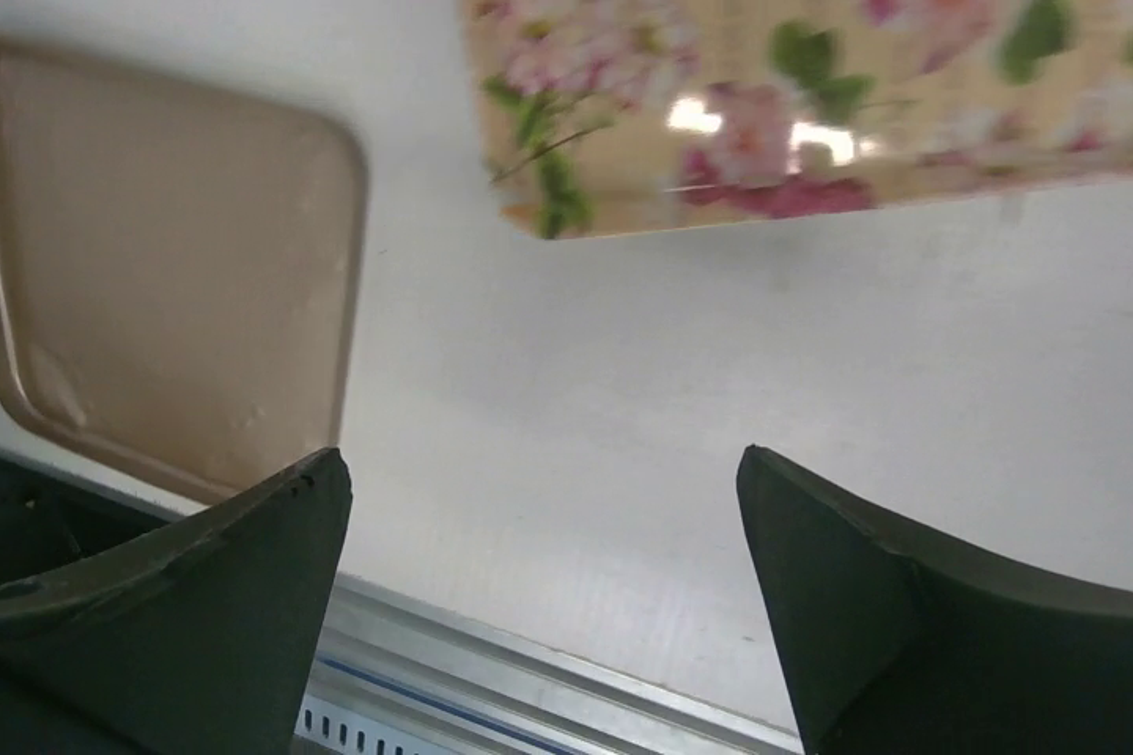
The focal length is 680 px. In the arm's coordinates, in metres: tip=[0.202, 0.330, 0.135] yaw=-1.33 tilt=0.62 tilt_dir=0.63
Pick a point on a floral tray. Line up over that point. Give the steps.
Floral tray: pixel (682, 114)
Spot straight below the gripper: (630, 339)
Gap right in the image ≈ 0.015 m
Gap up in the image ≈ 0.080 m
Image right, in the arm's axes = (cos(yaw), sin(yaw)) = (cos(-1.33), sin(-1.33)) = (0.238, -0.971)
Image up, in the arm's axes = (-sin(yaw), cos(yaw)) = (0.971, 0.238)
Move = gap right × image right + gap up × image up = 0.015 × (0.238, -0.971) + 0.080 × (0.971, 0.238) = (0.081, 0.004) m
Goal = tip + move = (0.202, 0.330) + (0.081, 0.004) = (0.283, 0.334) m
Length of the move = √(0.081² + 0.004²) = 0.081 m
Lined up already (within 0.02 m)? 0.081 ≥ 0.02, so no
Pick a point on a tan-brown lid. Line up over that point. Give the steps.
Tan-brown lid: pixel (164, 189)
Spot straight below the gripper: (630, 339)
Gap right in the image ≈ -0.199 m
Gap up in the image ≈ 0.055 m
Image right, in the arm's axes = (cos(yaw), sin(yaw)) = (cos(-1.33), sin(-1.33)) = (0.238, -0.971)
Image up, in the arm's axes = (-sin(yaw), cos(yaw)) = (0.971, 0.238)
Move = gap right × image right + gap up × image up = -0.199 × (0.238, -0.971) + 0.055 × (0.971, 0.238) = (0.006, 0.206) m
Goal = tip + move = (0.202, 0.330) + (0.006, 0.206) = (0.208, 0.536) m
Length of the move = √(0.006² + 0.206²) = 0.206 m
Lined up already (within 0.02 m)? 0.206 ≥ 0.02, so no
